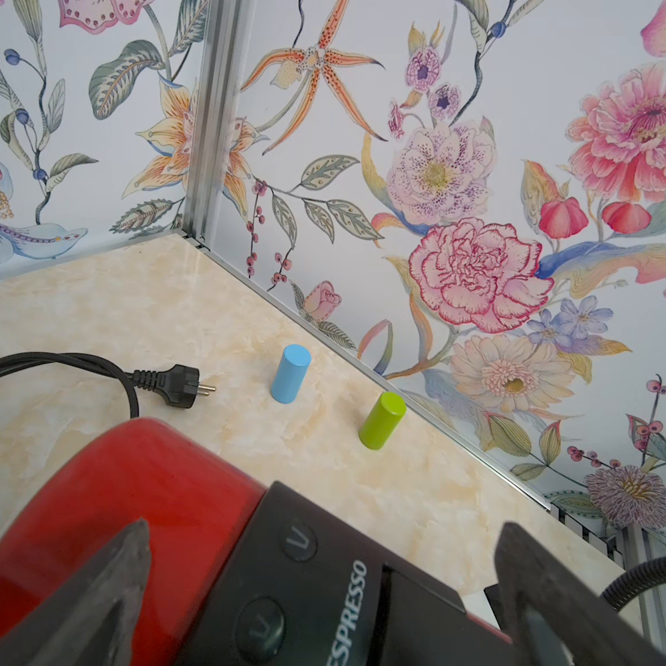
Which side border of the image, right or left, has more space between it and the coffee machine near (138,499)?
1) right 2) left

1)

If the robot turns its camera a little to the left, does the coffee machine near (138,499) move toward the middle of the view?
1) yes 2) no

1)

